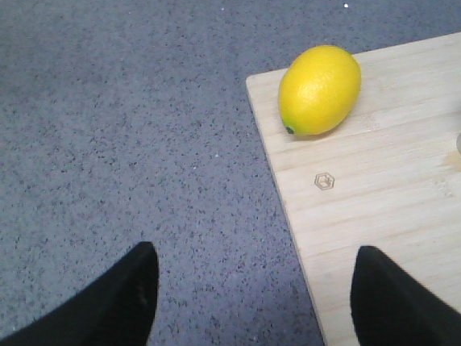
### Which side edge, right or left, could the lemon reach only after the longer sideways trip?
left

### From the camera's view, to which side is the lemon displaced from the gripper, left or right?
right

